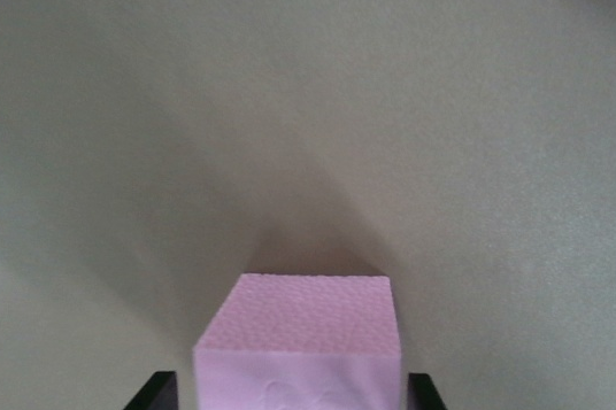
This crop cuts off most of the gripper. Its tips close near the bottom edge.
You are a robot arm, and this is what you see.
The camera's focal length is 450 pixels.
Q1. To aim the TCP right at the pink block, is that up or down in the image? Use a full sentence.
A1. It has to go up to point at the pink block.

